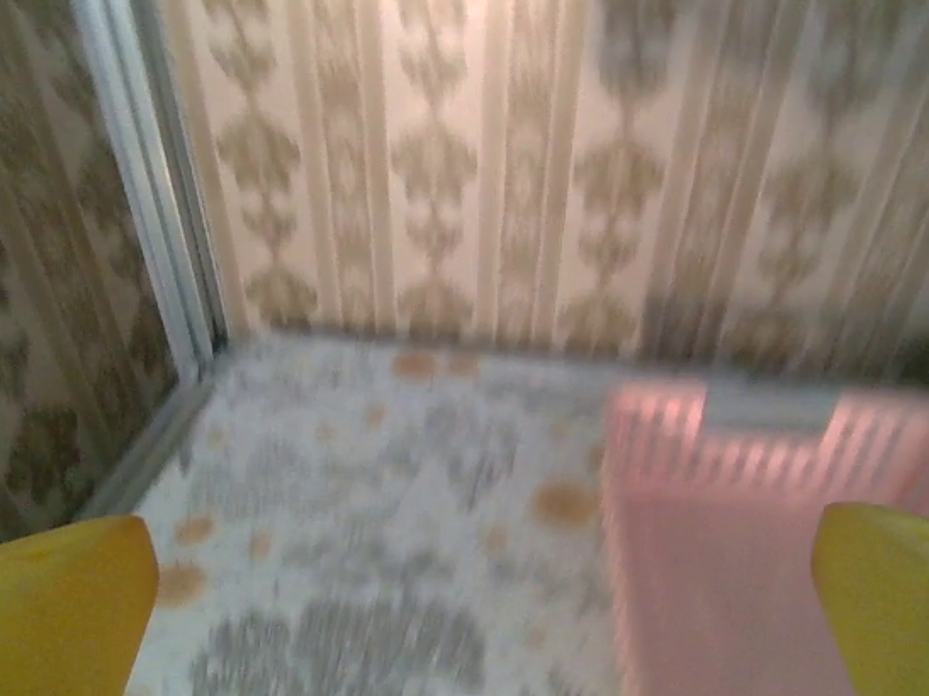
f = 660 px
Q1. How far are you from the pink basket seen at (710, 508)? Measure from the fingertips. (in millimeters) Leave out the unit.
A1. 390

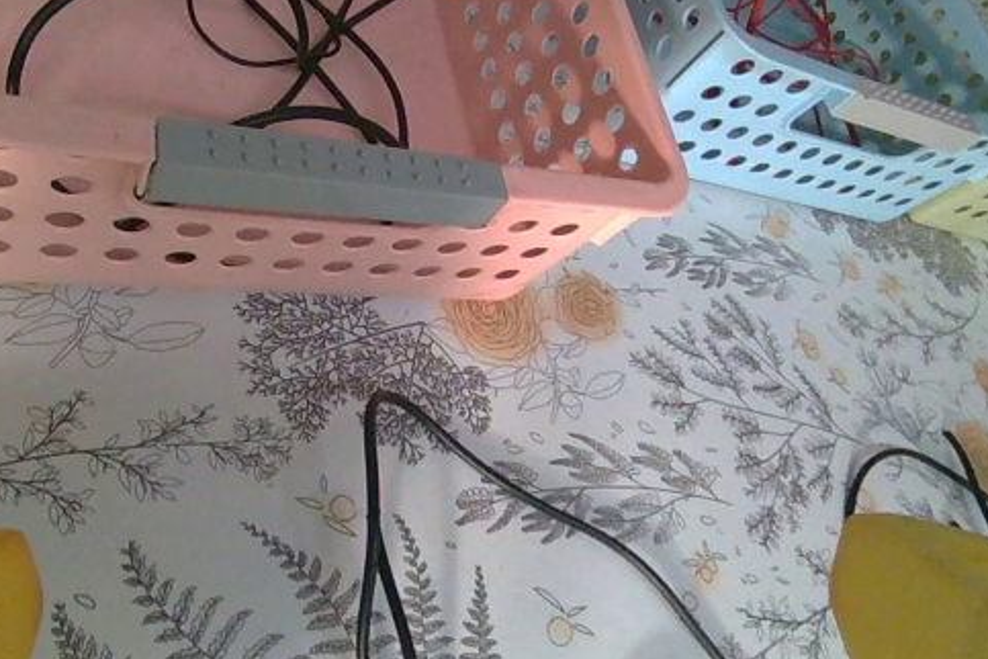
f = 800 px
Q2. How far are you from the blue basket seen at (950, 117)? Measure from the fingertips. (in millimeters) Leave out the unit.
A2. 326

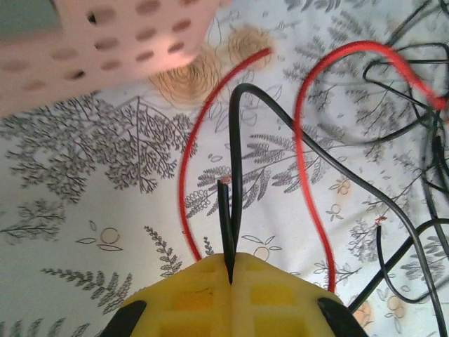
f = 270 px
Q3. How far are you from the pink basket seen at (108, 43)? Measure from the fingertips. (in millimeters) Leave out the unit.
A3. 90

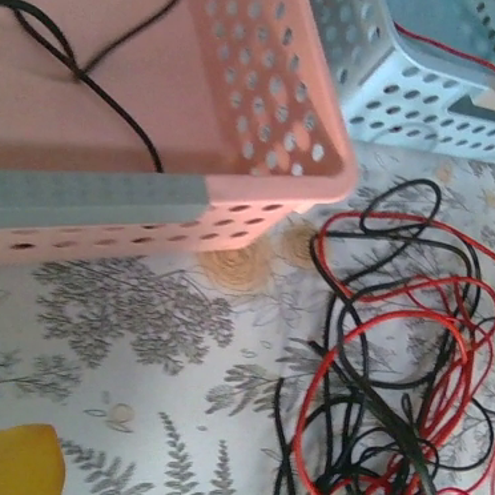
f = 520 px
Q4. How far are you from the pink basket seen at (228, 85)? Measure from the fingertips. (in millimeters) Leave out the unit.
A4. 216

